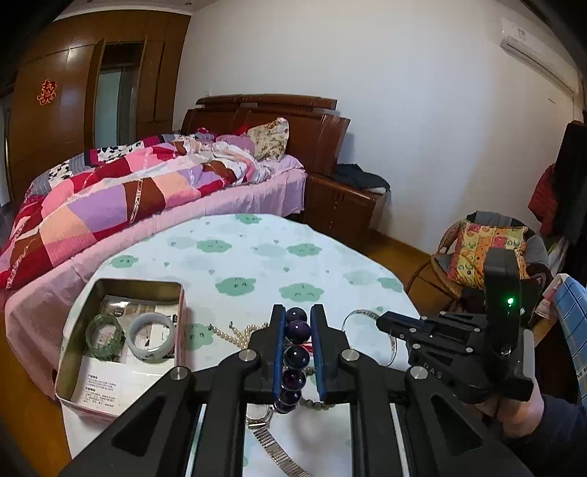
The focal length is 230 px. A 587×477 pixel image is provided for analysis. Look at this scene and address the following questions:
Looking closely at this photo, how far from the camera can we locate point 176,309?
0.957 ft

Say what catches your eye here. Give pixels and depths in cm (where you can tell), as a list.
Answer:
- dark purple bead bracelet (296,358)
- pearl strand (229,337)
- tin box (121,281): 25.7 cm
- grey-white bangle (152,337)
- green bangle (104,336)

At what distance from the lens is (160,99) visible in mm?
2295

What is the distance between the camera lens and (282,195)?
1.41 meters

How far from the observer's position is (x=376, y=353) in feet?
0.92

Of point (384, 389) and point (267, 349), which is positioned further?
point (267, 349)

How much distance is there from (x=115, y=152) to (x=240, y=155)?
4.121 feet

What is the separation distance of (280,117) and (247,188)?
897mm

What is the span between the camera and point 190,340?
0.26 m

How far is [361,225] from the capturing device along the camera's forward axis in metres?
1.49

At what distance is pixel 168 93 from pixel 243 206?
9.687 ft

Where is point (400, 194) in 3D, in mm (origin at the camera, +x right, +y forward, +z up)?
(834, 1626, 465)

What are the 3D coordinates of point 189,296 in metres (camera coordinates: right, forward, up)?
(-0.168, 0.325, -0.069)

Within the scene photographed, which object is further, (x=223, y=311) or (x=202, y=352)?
(x=223, y=311)

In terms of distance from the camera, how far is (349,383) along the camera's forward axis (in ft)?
0.23

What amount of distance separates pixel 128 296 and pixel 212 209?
0.78 metres

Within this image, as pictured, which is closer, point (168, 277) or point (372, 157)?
point (168, 277)

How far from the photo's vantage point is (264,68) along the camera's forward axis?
169.2cm
